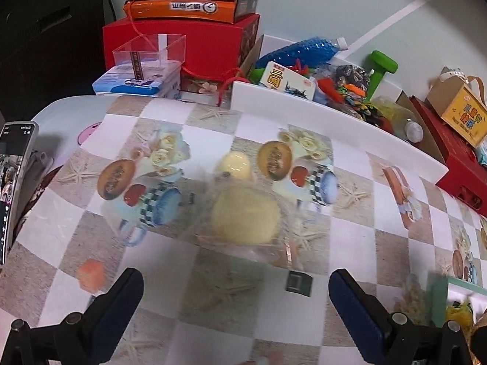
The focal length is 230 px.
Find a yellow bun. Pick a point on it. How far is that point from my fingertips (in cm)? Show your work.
Where the fingertips would meet: pixel (234, 266), depth: about 13.1 cm
Yellow bun: pixel (244, 215), depth: about 16.7 cm
Ahead = object depth - fingertip depth = 16.7 - 13.1 = 3.6 cm
Right of the fingertips: about 0.8 cm
Down from the fingertips: about -2.9 cm
Straight-line distance = sqrt(ahead^2 + right^2 + down^2) = sqrt(3.6^2 + 0.8^2 + (-2.9)^2) = 4.7 cm
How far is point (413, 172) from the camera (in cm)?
29.5
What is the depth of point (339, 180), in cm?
24.6
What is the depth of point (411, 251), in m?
0.217
